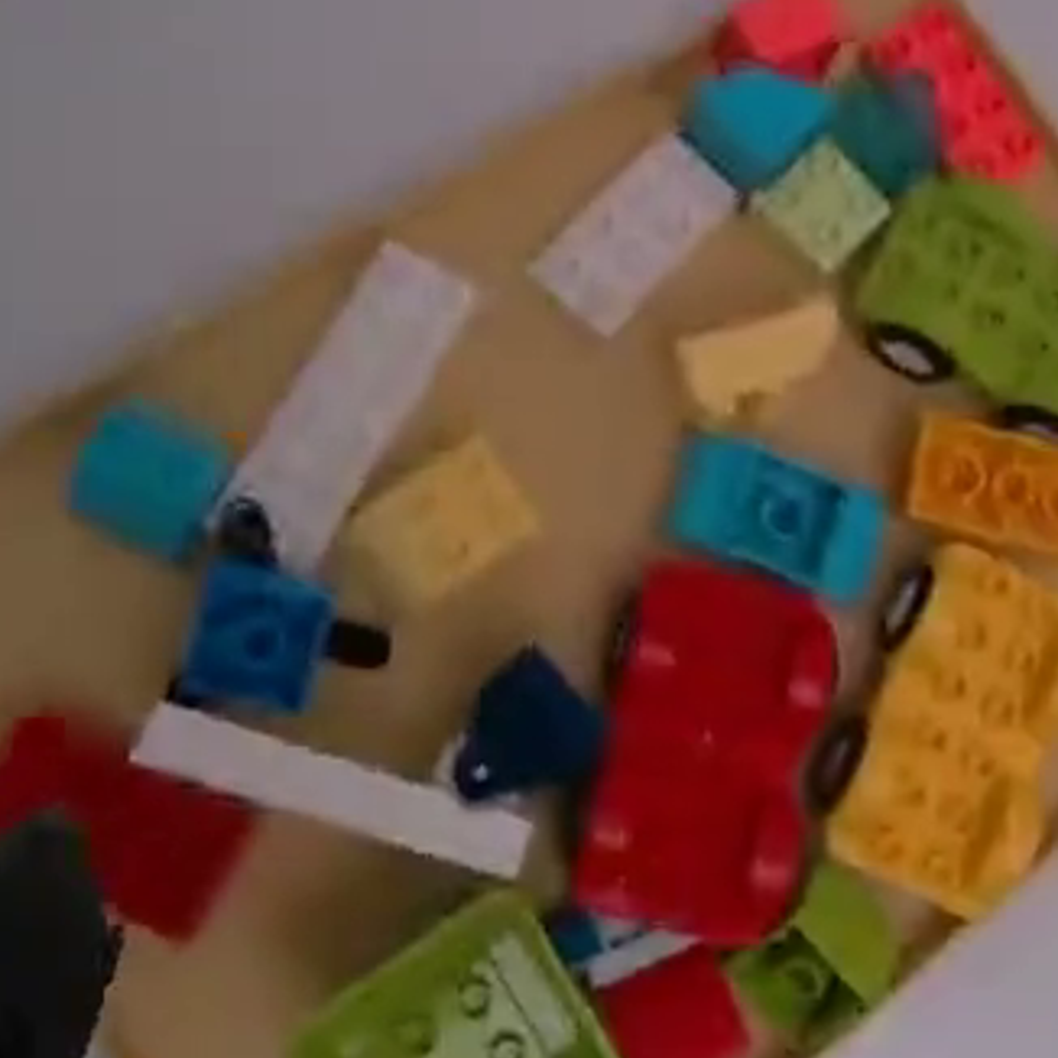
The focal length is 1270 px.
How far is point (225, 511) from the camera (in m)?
0.343
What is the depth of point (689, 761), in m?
0.338
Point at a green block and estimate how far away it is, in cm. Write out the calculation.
Position in the image: (822, 202)
Edge pixels: (789, 239), (858, 170)
Size in the image = √((858 - 789)² + (239 - 170)²) = 98 px
Actual size ≈ 3.2 cm
Depth = focal length × actual size / size in the image = 1270 × 3.2 / 98 = 41.5 cm
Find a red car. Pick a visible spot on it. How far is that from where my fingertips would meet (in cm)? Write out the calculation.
Where the fingertips would meet: at (722, 878), depth ≈ 9.5 cm
Red car: at (728, 657), depth ≈ 34.8 cm
Forward = object depth - fingertip depth = 34.8 - 9.5 = 25.3 cm
Right of the fingertips ≈ 0.3 cm
Down from the fingertips ≈ 3.1 cm
Distance = √(forward² + right² + down²) = √(25.3² + 0.3² + 3.1²) = 25.5 cm
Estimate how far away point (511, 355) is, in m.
0.380
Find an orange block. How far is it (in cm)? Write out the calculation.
Position in the image: (1007, 488)
Edge pixels: (998, 545), (1028, 435)
Size in the image = √((1028 - 998)² + (545 - 435)²) = 114 px
Actual size ≈ 3.4 cm
Depth = focal length × actual size / size in the image = 1270 × 3.4 / 114 = 37.9 cm
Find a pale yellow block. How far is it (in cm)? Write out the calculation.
Position in the image: (446, 520)
Edge pixels: (374, 570), (512, 478)
Size in the image = √((512 - 374)² + (570 - 478)²) = 166 px
Actual size ≈ 4.5 cm
Depth = focal length × actual size / size in the image = 1270 × 4.5 / 166 = 34.4 cm
